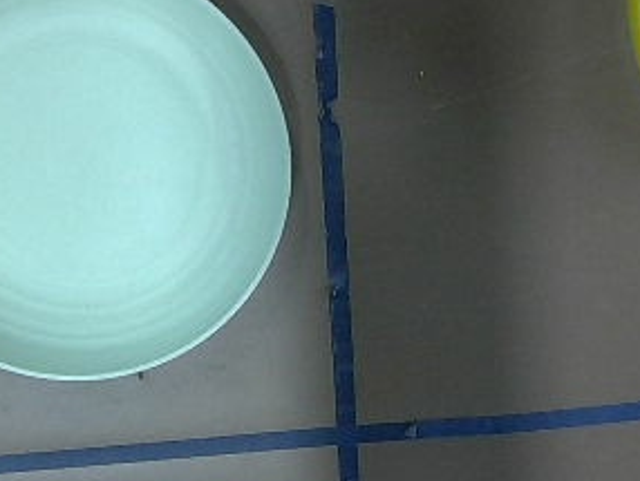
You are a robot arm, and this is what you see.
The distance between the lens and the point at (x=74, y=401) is 519 millimeters.
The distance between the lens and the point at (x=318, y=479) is 544 millimeters.
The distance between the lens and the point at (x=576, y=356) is 540 millimeters.
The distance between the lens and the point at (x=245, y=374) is 524 millimeters.
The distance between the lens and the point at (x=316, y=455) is 540 millimeters.
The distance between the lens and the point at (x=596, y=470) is 559 millimeters.
